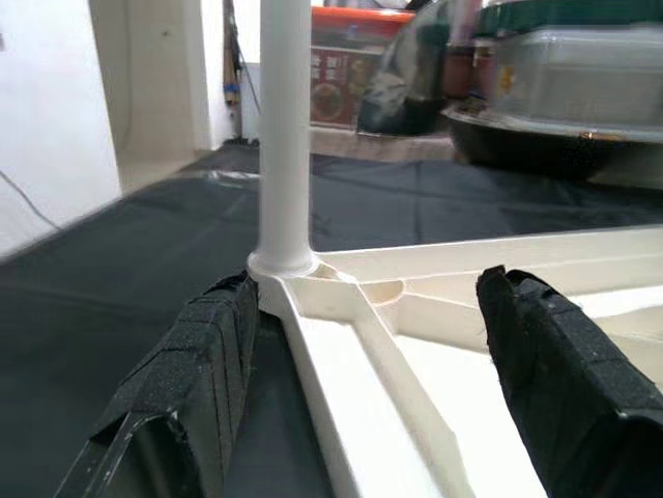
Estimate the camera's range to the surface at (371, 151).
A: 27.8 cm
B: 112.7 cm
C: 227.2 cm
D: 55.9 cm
B
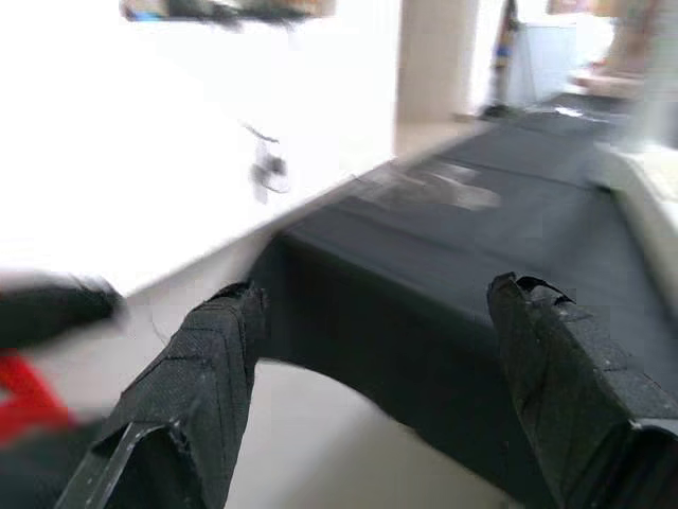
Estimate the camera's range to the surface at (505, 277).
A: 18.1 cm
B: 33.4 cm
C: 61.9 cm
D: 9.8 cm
D
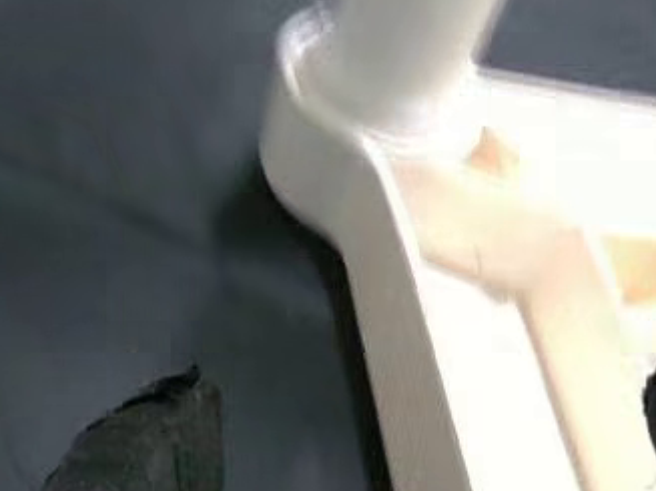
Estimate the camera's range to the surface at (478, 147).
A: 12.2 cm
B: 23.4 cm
B
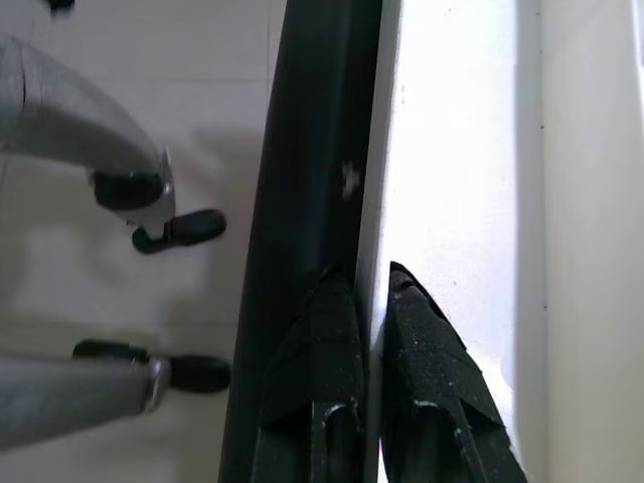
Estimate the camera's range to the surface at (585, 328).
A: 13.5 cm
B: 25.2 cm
A
